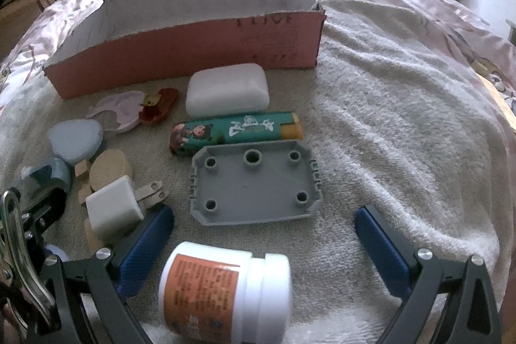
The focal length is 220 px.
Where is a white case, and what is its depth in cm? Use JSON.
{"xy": [236, 89], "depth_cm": 13.1}
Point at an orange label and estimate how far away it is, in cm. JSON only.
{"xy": [200, 287], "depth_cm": 5.5}
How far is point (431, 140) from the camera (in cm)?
12.8
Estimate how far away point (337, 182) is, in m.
0.115
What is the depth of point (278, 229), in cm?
10.0
